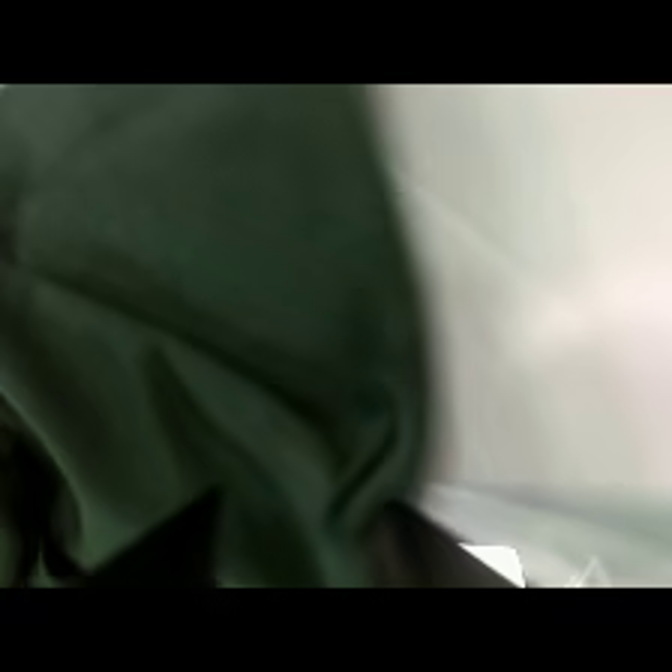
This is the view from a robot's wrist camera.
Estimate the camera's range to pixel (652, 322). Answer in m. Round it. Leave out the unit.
0.12

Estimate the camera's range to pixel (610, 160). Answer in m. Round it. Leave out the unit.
0.11

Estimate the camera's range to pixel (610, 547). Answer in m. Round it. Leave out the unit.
0.14

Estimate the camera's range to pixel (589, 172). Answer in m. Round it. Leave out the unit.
0.11

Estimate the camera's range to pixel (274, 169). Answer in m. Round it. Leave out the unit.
0.15

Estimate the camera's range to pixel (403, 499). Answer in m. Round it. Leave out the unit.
0.17

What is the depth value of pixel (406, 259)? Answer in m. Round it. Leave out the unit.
0.14

